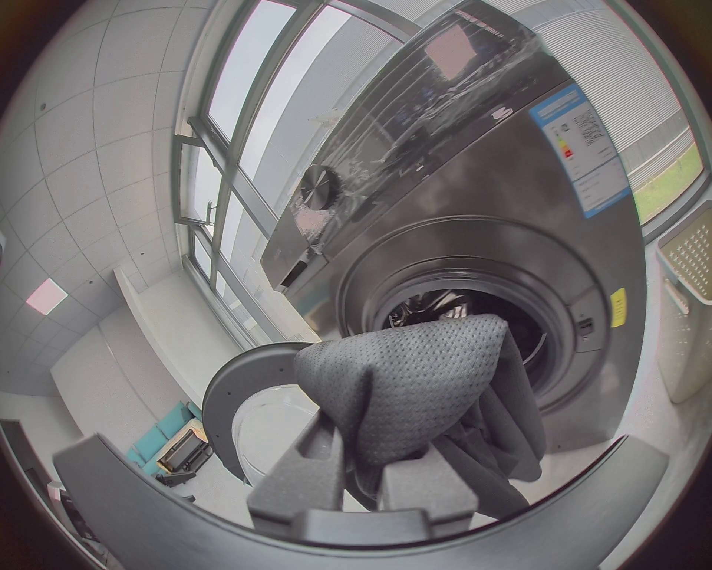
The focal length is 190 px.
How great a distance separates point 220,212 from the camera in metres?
1.799

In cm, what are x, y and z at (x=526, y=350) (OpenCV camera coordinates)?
(34.3, 13.4, 30.0)

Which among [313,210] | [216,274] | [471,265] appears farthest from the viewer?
[216,274]

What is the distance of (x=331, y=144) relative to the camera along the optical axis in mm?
201

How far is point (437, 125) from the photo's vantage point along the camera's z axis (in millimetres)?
132

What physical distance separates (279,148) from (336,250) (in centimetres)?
135.5

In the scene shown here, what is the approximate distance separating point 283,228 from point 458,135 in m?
0.294

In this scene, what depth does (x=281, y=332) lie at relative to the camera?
265.8 cm

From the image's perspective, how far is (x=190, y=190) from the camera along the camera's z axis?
1842 mm

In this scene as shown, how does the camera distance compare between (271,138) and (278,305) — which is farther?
(278,305)

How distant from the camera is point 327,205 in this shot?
0.755ft

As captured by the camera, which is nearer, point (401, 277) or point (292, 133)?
point (401, 277)

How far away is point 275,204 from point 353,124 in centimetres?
147.9

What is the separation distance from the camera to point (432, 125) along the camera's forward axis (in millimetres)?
134

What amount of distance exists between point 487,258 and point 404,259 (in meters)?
0.100

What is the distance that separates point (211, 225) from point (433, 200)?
282.0cm

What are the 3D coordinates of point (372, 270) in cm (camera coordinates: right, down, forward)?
(2.3, -2.1, 27.7)

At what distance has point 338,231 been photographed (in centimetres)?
25.7

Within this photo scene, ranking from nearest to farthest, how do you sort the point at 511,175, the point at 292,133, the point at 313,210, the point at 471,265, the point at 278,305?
the point at 511,175 → the point at 471,265 → the point at 313,210 → the point at 292,133 → the point at 278,305

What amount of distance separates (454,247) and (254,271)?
235.1 centimetres

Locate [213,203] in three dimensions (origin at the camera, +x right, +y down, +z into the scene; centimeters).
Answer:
(-162.5, -91.6, 177.8)

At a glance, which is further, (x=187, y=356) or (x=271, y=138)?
(x=187, y=356)

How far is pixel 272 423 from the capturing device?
1.057 ft
